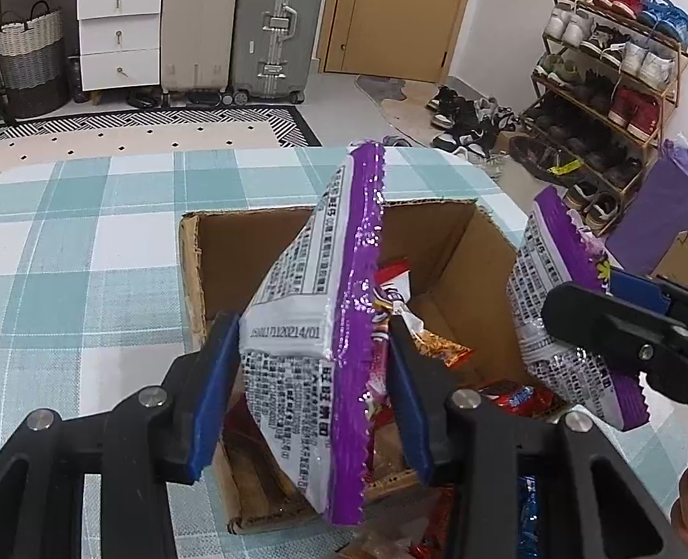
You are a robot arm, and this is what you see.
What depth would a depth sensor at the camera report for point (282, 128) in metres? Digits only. 1.73
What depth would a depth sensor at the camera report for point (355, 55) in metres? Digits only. 2.75
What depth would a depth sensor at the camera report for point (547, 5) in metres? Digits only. 2.02
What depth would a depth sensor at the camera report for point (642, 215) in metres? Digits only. 1.51
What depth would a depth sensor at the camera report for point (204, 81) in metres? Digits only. 1.66
